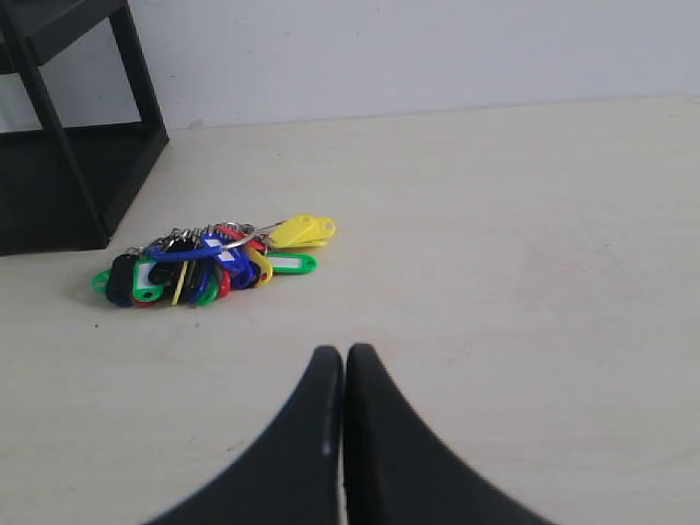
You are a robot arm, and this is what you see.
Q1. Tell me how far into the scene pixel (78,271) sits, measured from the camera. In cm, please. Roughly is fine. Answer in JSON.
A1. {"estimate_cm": 45}

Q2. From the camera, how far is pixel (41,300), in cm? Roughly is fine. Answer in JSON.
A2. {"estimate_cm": 43}

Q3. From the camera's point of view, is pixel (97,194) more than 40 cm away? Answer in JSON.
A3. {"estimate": true}

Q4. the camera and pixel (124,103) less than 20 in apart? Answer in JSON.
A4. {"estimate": false}

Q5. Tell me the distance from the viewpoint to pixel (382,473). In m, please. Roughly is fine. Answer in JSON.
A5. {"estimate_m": 0.07}

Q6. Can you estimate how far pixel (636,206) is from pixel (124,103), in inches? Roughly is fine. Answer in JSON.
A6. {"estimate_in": 22}

